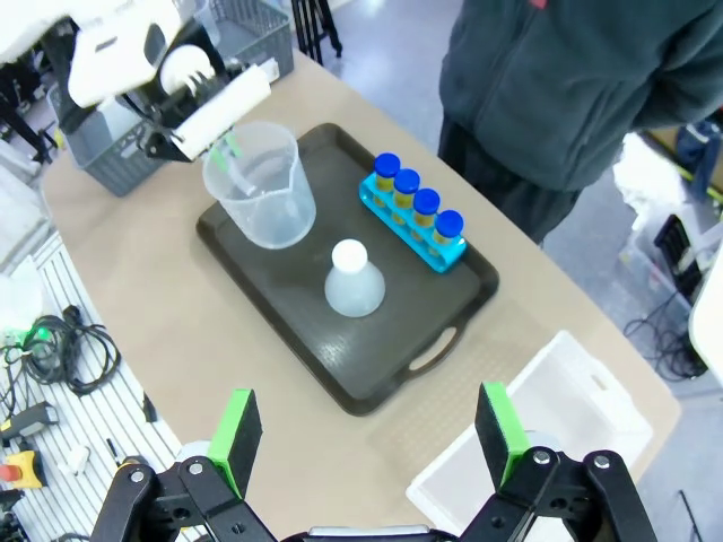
For this image, determine the depth of the surface at column 84, row 509. I need it in inches. 23.6 inches
Distance of the surface at column 46, row 444 from the lens (inches)? 25.2 inches
Estimate depth: the surface at column 365, row 16. I need it in inches. 79.9 inches
Work out how far the surface at column 560, row 427 is from the camera's viewpoint. I need it in inches. 20.2 inches
How far from the camera would you say the surface at column 266, row 436 is (inches)? 20.8 inches
Let me know whether the surface at column 280, row 101 is farther from the camera than 40 inches. no
How far from the camera would you say the surface at column 524, row 384 is (inches)? 21.1 inches
